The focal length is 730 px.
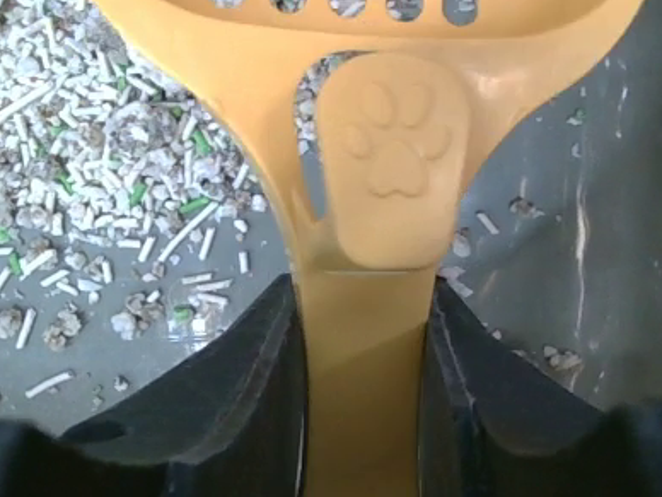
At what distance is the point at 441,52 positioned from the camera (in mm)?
107

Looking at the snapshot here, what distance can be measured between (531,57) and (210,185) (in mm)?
91

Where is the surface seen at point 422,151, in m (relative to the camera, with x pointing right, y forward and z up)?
(0.013, 0.102, 0.014)

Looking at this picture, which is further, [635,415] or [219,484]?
[219,484]

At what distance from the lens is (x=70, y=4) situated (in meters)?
0.158

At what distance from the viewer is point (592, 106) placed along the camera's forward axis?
178mm

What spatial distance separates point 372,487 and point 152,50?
0.076 meters

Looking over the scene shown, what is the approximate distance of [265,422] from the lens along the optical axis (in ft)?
0.298

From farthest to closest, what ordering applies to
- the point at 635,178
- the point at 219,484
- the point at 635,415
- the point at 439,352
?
1. the point at 635,178
2. the point at 439,352
3. the point at 219,484
4. the point at 635,415

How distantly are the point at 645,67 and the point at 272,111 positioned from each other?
0.107m

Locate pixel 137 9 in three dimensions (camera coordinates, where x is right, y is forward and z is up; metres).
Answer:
(-0.028, 0.107, 0.035)

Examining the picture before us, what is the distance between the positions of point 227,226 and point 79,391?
59 mm

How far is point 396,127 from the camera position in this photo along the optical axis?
0.333 feet

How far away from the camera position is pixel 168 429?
77 mm

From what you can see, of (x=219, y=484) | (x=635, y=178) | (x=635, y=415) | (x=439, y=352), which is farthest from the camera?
(x=635, y=178)

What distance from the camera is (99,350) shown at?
0.190 m

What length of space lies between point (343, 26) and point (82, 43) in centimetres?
7.4

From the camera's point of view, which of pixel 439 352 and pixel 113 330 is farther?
pixel 113 330

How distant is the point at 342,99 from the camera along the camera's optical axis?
0.100m

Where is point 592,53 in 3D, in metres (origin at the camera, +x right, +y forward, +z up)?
(0.041, 0.110, 0.030)

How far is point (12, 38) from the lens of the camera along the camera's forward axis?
6.29 inches

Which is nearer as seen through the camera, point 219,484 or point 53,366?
point 219,484

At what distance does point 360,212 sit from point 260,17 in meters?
0.038
